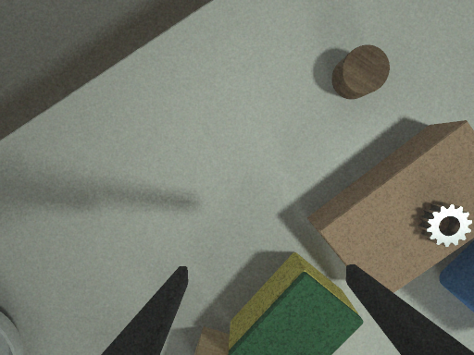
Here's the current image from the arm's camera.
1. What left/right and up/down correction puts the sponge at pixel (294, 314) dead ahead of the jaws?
2.8 centimetres to the right, 6.6 centimetres down
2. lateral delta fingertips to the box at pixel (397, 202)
10.0 centimetres to the right
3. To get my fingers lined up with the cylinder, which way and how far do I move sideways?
7.5 centimetres to the right
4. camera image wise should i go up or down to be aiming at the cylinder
up
